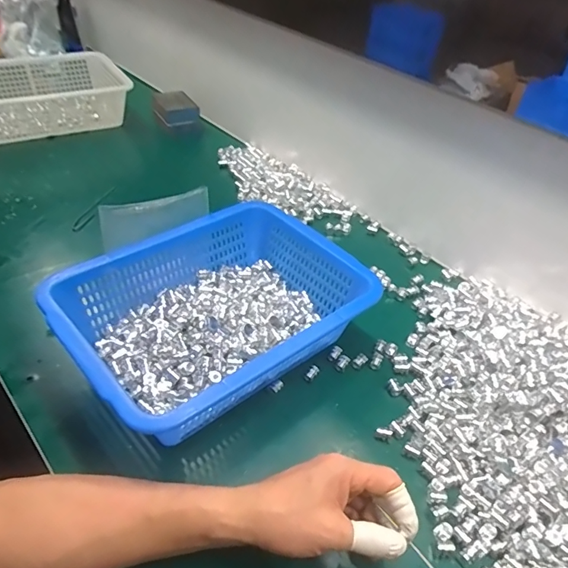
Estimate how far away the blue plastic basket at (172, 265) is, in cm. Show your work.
Opposite edges: (100, 398), (336, 245)
Actual size ≈ 31.1 cm
Apparent size = √((336 − 100)² + (398 − 245)²) = 281 px
Focal length ≈ 460 px
Depth = focal length × actual size / apparent size = 460 × 31.1 / 281 = 50.9 cm
